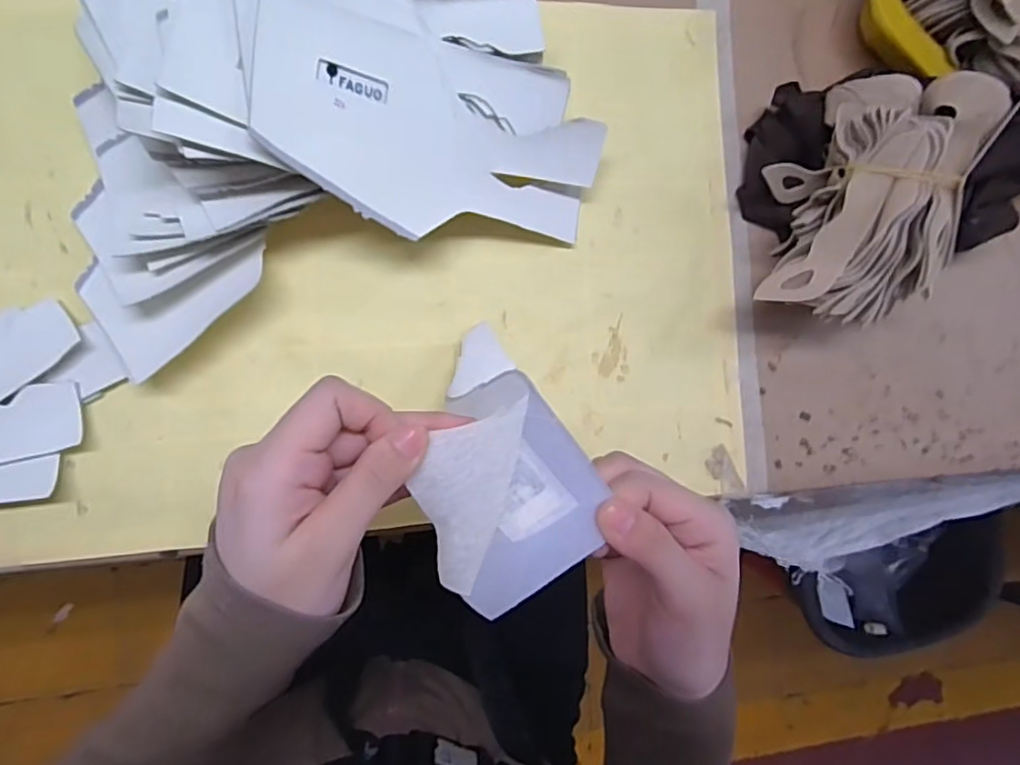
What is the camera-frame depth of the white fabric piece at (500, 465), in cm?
24.9
